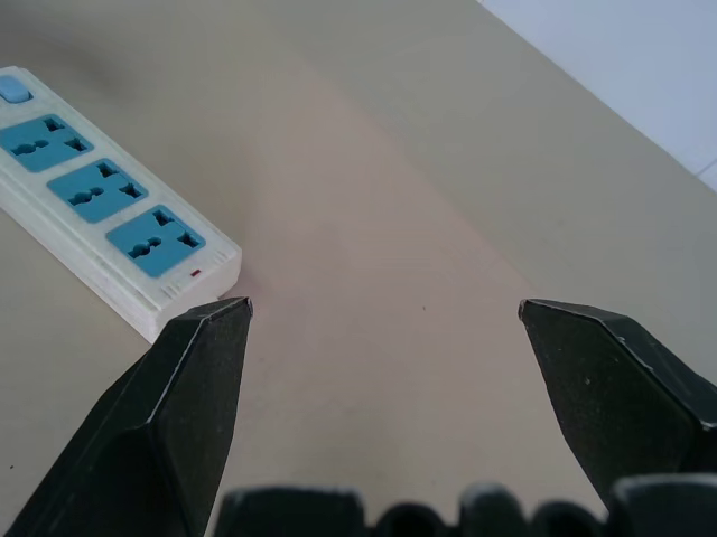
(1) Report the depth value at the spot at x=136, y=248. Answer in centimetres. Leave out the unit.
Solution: 21.9
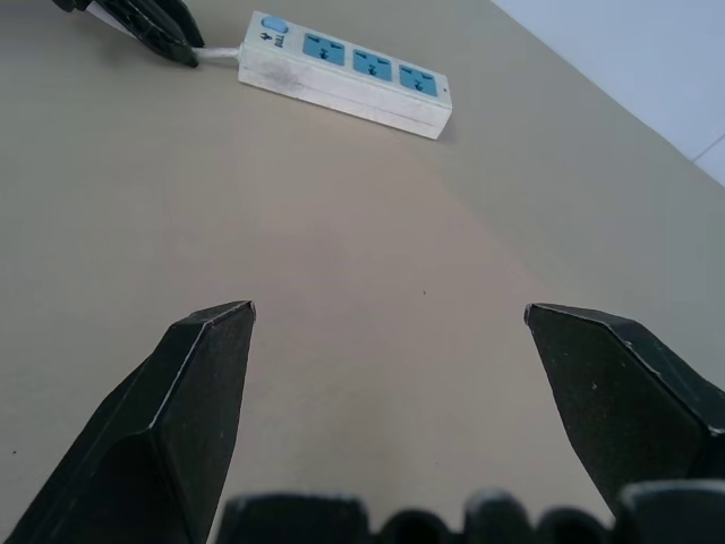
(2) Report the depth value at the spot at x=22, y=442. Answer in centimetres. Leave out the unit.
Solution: 18.0
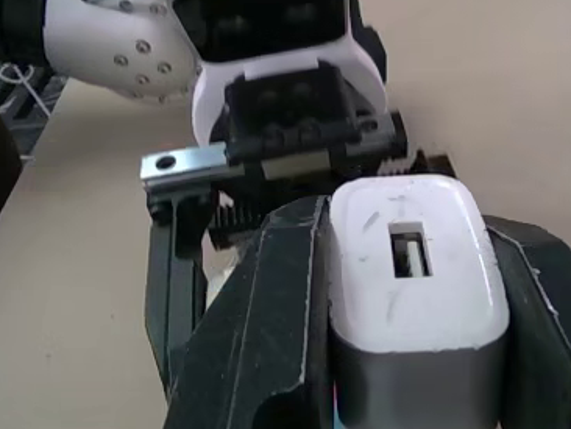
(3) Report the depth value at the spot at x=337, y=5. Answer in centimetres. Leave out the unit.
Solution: 15.2
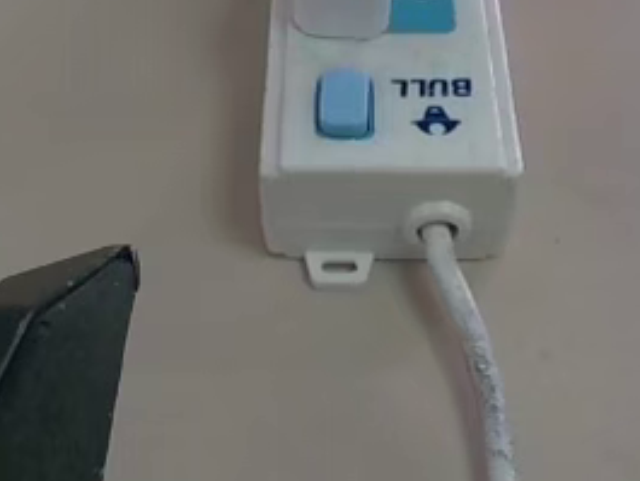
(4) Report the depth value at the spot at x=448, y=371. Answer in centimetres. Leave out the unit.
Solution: 21.2
